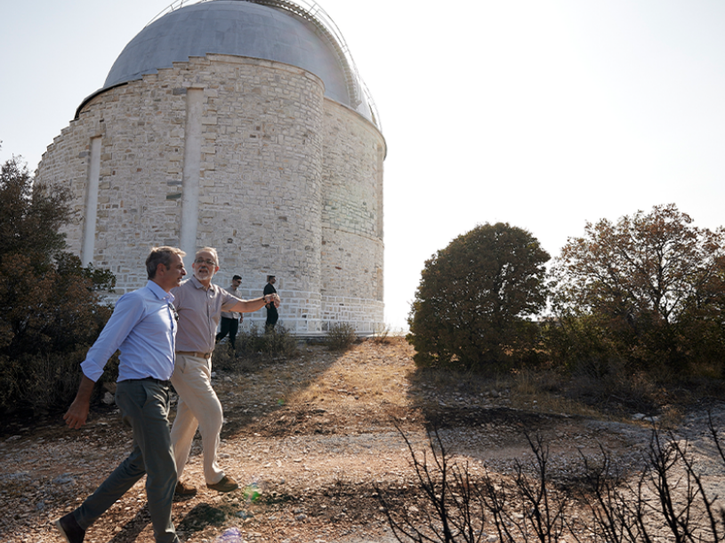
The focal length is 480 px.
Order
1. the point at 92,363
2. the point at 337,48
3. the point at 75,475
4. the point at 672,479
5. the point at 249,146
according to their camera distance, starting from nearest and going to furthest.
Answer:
the point at 92,363 → the point at 672,479 → the point at 75,475 → the point at 249,146 → the point at 337,48

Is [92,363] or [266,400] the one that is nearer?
[92,363]

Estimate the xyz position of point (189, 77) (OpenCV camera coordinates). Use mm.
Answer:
(-4849, -5509, 14266)

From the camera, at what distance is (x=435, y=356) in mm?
9238

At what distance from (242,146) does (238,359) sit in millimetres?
6795

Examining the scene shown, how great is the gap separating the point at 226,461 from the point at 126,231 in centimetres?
1065

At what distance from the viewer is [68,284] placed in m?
7.64

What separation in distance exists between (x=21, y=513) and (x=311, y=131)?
12599 mm

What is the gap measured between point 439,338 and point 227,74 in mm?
10084

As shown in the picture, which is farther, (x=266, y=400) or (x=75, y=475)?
(x=266, y=400)

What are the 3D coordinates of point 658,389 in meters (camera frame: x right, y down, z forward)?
(4.72, 1.88, 7.30)

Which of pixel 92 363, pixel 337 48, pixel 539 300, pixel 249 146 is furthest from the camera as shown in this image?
pixel 337 48

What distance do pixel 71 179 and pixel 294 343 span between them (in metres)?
9.48

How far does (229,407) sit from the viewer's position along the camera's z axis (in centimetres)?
721

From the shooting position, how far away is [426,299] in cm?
935

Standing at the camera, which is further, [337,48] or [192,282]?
[337,48]

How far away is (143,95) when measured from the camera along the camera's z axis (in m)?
14.5

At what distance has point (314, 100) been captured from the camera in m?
15.1

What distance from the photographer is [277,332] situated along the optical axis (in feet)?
38.4

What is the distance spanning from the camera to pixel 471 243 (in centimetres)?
924

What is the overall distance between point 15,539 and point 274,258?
416 inches

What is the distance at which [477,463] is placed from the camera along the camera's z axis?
184 inches

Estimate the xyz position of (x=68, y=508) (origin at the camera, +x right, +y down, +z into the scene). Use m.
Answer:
(-2.29, 1.87, 4.01)
